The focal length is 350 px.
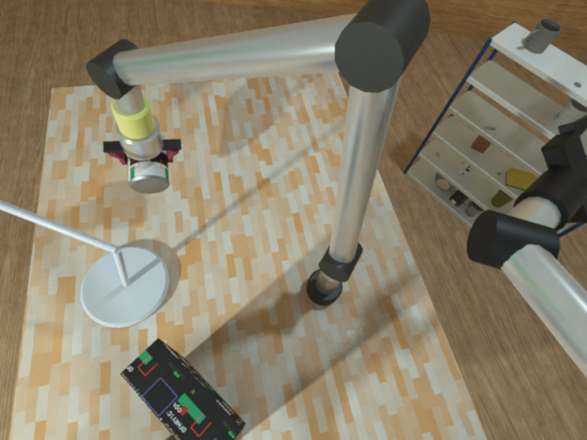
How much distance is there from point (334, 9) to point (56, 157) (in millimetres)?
2268

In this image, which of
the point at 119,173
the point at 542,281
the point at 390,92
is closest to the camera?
the point at 390,92

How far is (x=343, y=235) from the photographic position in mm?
490

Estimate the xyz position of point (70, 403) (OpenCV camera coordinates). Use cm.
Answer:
(-38.5, 31.6, 60.2)

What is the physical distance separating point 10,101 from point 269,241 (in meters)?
1.936

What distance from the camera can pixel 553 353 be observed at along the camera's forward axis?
1516 mm

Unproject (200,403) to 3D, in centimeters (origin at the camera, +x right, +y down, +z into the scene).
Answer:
(-11.7, 23.2, 44.2)

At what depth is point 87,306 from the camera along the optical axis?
664 mm

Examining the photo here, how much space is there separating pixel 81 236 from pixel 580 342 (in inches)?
22.90

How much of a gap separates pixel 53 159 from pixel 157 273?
1.337ft

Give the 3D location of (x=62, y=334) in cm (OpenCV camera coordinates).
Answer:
(-43.1, 21.3, 65.3)

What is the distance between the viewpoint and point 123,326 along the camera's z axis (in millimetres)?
661

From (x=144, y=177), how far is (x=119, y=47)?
24.5 centimetres

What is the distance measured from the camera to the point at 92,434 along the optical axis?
58.5 centimetres

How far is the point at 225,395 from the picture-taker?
2.075 ft

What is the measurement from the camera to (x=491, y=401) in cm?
139.8

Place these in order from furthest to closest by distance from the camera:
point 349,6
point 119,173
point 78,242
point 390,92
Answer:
point 349,6, point 119,173, point 78,242, point 390,92

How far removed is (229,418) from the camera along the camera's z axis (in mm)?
438

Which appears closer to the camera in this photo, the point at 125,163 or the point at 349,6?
the point at 125,163

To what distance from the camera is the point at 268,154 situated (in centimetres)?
90.4

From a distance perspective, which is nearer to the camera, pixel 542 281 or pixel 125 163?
pixel 542 281

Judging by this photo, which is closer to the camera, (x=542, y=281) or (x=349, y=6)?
(x=542, y=281)

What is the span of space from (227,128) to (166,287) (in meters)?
0.449
